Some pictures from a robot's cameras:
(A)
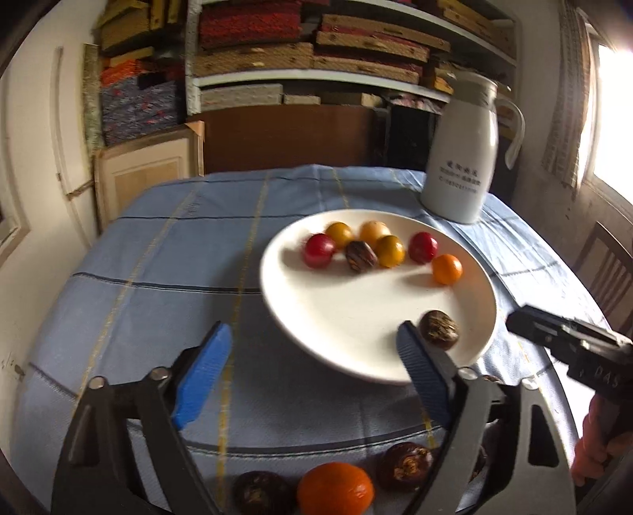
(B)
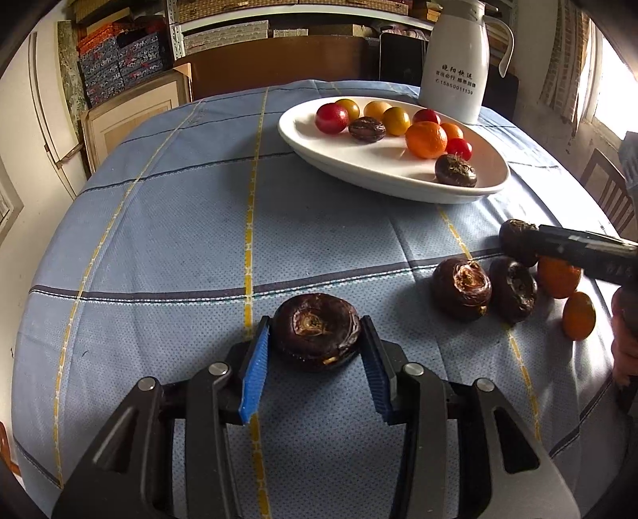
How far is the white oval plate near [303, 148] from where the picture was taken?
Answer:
173 mm
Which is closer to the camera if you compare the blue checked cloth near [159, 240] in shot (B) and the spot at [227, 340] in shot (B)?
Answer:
The spot at [227, 340] in shot (B)
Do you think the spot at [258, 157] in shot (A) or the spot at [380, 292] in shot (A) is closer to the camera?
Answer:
The spot at [380, 292] in shot (A)
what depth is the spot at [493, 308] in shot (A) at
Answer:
197 mm
